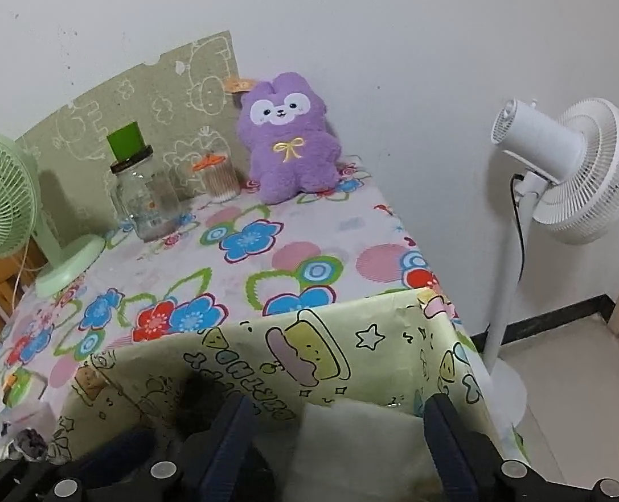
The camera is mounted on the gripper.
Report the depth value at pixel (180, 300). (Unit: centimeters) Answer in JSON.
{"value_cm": 36.7}
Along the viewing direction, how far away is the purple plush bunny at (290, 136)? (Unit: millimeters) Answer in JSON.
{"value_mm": 488}
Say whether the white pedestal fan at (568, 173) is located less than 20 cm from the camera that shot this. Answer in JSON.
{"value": false}
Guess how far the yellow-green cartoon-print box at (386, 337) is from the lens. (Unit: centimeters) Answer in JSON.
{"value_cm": 15.5}
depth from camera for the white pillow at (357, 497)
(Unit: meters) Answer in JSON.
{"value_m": 0.126}
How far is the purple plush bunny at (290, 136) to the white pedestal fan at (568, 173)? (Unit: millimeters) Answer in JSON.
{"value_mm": 455}
